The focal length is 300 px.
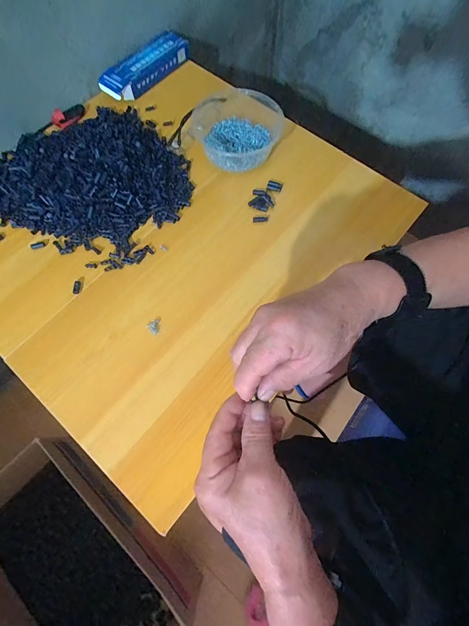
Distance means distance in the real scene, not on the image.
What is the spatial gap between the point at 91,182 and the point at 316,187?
0.346 m

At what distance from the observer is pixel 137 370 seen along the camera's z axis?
1.278 ft

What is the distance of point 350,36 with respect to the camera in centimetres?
66.0

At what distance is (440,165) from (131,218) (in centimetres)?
80.0

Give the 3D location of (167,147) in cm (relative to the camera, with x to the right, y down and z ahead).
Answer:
(-11.1, -27.4, 50.1)

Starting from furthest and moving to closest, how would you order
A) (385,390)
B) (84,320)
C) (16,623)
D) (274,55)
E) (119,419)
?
(274,55), (16,623), (385,390), (84,320), (119,419)

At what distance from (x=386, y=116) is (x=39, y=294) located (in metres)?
0.864

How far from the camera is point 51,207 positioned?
451 mm

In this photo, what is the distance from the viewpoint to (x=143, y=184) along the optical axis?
462 millimetres

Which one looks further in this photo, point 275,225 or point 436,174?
point 436,174

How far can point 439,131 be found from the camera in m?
0.704

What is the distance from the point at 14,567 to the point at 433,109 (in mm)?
1393

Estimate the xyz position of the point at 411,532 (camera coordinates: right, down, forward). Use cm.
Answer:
(18.5, 22.9, 31.5)

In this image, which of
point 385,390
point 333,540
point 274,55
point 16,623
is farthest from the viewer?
point 274,55

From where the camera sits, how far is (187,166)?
19.63 inches

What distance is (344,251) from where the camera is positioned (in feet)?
1.510

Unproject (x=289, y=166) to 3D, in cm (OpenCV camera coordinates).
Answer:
(9.1, -24.0, 49.8)

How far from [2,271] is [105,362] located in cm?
21.4

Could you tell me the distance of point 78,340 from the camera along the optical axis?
401 mm

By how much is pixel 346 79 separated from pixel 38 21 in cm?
64.6

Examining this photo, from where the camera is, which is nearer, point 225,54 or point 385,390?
point 385,390

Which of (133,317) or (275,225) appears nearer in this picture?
(133,317)

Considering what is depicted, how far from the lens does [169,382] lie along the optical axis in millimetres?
387
